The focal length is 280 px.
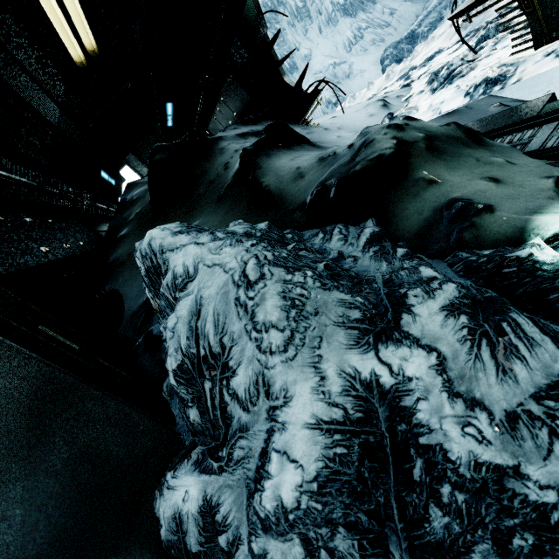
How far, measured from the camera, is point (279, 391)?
731 mm

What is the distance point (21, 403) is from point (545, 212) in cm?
238

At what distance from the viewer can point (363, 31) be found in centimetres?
2061

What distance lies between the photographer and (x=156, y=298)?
48.8 inches

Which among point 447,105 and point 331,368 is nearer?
point 331,368

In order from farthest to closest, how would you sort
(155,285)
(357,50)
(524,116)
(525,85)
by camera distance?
1. (357,50)
2. (525,85)
3. (524,116)
4. (155,285)

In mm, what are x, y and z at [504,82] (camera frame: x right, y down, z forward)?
(2164, -1895, 2689)

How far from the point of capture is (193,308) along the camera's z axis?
908 millimetres

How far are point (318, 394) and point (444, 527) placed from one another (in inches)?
16.8

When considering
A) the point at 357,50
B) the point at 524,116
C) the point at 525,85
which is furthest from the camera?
the point at 357,50

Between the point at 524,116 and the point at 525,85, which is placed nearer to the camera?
the point at 524,116

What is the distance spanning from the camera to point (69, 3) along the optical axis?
2541 millimetres

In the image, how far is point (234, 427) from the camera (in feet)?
2.78

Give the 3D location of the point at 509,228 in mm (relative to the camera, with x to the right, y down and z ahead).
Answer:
(1146, -254, 1392)

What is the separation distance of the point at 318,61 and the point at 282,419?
28.1 m

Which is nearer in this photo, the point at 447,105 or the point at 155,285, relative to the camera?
the point at 155,285

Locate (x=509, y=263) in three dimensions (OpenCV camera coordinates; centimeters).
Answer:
(86, -6, 104)

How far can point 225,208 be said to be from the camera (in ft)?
10.1

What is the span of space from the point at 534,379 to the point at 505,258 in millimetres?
593

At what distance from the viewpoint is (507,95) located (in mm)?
9312

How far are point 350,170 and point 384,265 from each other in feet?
3.26

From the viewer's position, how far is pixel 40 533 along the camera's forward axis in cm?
73

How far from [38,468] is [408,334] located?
3.87 ft
